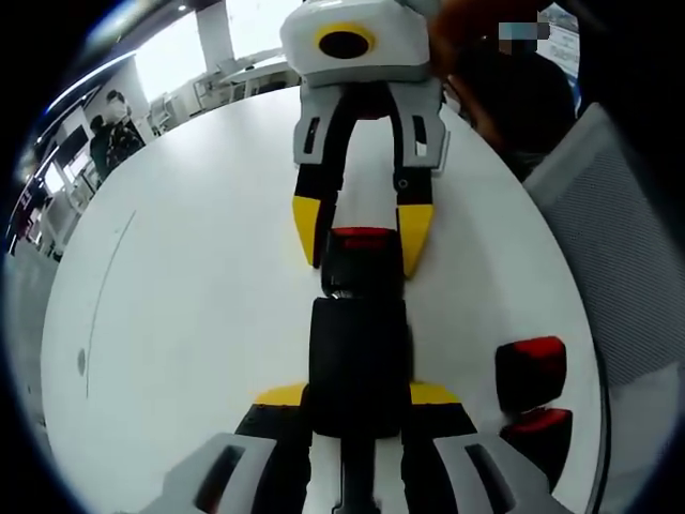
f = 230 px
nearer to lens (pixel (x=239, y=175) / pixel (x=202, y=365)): pixel (x=202, y=365)
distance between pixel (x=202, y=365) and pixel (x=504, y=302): 23 centimetres
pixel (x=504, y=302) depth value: 15 centimetres
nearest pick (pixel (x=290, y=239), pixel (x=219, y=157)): pixel (x=290, y=239)
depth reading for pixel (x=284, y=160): 24 centimetres
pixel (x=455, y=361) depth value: 13 centimetres
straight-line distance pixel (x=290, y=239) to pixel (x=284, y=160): 13 centimetres
